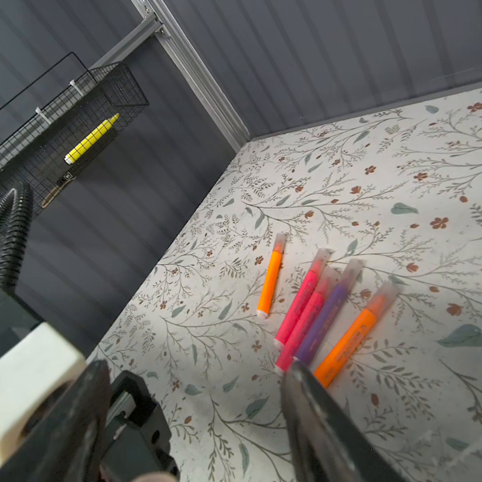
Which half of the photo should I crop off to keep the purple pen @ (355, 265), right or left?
left
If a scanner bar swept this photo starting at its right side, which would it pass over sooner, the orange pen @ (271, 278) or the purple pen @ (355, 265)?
the purple pen
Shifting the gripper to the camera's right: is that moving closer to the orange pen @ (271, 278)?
yes
